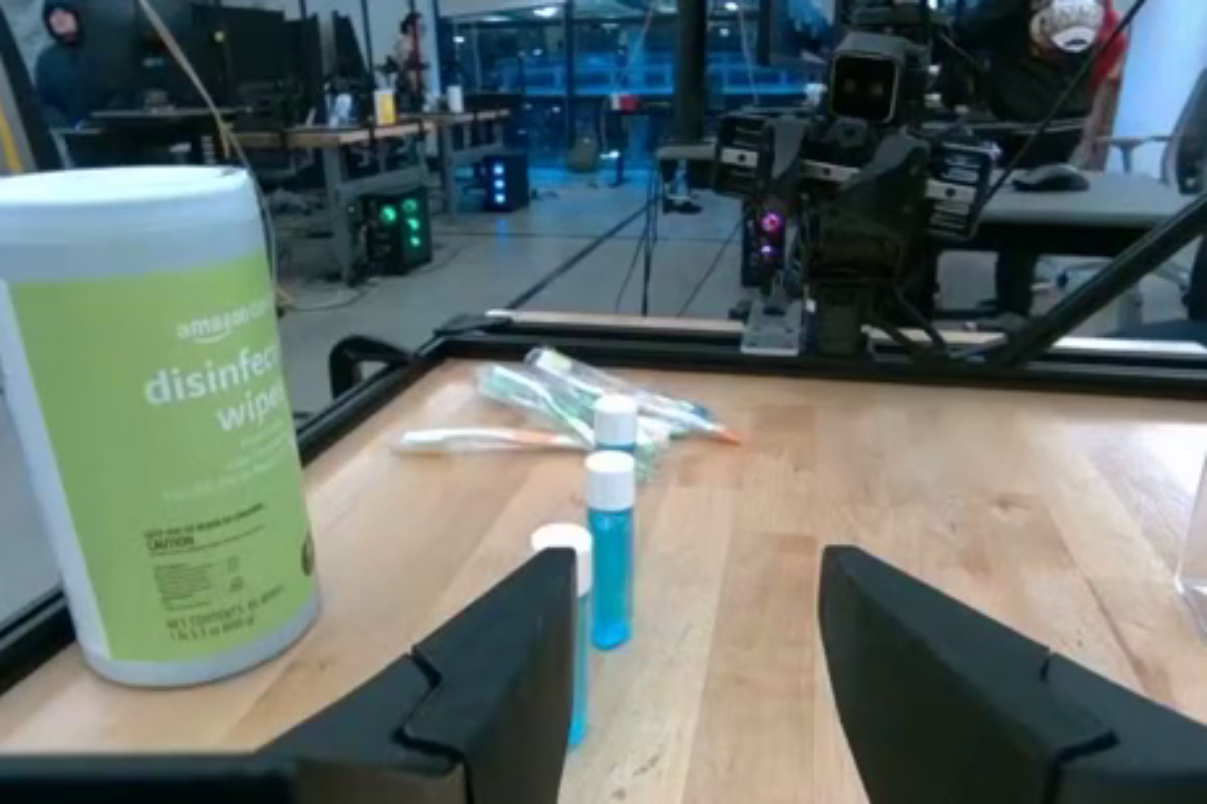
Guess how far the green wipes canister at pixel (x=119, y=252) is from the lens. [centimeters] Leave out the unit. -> 31.0
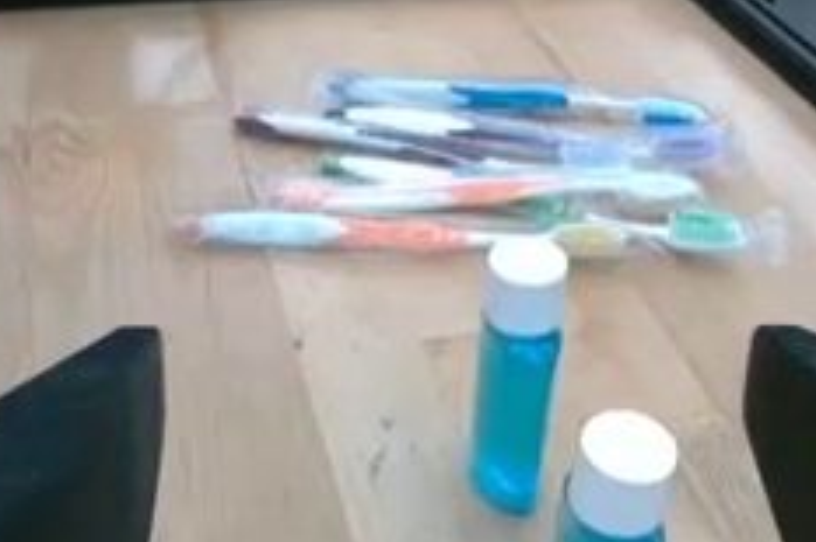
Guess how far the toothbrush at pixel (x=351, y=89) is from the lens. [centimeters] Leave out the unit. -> 57.3
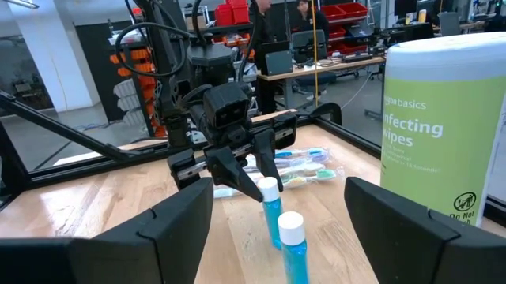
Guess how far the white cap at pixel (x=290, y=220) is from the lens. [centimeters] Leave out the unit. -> 22.6
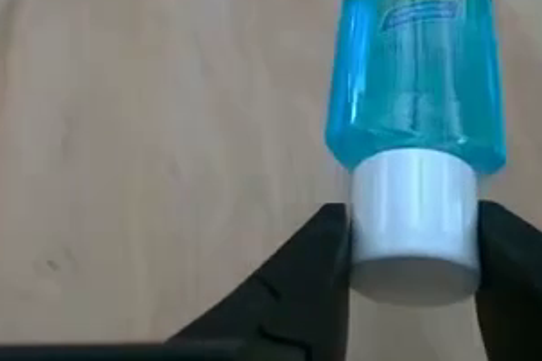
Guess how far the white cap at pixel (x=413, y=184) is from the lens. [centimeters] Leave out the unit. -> 9.3
